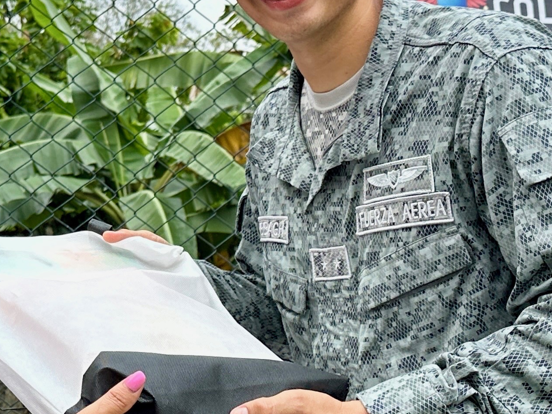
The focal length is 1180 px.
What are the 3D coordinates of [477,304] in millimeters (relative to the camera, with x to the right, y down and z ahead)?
(285, 140, 1729)

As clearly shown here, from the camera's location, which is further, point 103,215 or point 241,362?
point 103,215

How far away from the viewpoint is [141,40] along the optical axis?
536 centimetres

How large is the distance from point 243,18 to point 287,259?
3190mm

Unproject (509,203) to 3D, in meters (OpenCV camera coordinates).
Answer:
(0.32, 0.00, 1.66)

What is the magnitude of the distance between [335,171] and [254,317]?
32 cm

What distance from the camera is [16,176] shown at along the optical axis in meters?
3.80

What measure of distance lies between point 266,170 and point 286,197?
0.33 ft

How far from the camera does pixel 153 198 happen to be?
4.14 metres

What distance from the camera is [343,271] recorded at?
1840 mm

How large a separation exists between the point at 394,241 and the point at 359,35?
344 millimetres

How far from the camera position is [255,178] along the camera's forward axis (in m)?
2.10

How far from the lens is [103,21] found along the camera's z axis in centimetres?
475

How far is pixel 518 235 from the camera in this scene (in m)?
1.62

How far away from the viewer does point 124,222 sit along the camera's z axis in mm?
4230

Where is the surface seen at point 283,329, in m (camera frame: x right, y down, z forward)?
(0.01, 0.21, 2.03)

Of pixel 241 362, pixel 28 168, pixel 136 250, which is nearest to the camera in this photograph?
pixel 241 362

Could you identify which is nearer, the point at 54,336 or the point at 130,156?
the point at 54,336

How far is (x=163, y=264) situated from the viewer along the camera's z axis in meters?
1.87

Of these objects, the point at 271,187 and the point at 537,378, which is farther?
the point at 271,187

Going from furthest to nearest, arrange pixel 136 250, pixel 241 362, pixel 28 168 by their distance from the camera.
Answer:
pixel 28 168 > pixel 136 250 > pixel 241 362

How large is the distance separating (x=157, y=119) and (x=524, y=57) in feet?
8.14

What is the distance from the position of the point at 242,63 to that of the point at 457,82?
8.69 ft
